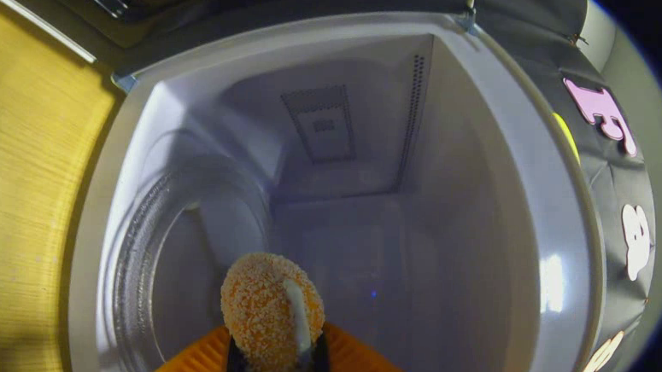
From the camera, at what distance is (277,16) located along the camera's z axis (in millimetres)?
122

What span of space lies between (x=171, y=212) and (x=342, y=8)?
0.542ft

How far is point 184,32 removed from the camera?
11.8 cm

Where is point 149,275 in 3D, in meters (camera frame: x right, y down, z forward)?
(-0.091, 0.051, 0.110)

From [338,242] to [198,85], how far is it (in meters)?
0.246

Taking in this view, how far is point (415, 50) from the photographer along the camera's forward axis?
0.136m

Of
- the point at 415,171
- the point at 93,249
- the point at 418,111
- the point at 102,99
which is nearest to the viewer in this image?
the point at 93,249

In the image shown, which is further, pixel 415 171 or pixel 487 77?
pixel 415 171

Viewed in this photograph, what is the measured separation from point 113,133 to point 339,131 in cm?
16.4

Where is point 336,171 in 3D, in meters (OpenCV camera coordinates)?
(0.006, -0.016, 0.279)

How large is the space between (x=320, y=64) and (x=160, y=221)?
0.137 m

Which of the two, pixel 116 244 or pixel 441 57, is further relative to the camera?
pixel 441 57

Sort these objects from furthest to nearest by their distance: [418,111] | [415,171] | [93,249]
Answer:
[415,171] → [418,111] → [93,249]

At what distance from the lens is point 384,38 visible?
12.9cm

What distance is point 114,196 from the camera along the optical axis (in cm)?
10.0

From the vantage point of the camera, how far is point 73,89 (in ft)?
0.327

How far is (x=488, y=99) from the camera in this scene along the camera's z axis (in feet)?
0.338

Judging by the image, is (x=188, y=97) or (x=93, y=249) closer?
(x=93, y=249)

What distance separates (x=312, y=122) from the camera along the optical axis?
0.201 metres

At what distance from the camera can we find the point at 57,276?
0.278 feet

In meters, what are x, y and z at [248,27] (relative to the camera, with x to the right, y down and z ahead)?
(-0.041, -0.105, 0.127)

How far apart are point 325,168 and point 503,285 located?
199 mm

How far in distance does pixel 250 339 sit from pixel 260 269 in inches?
1.47
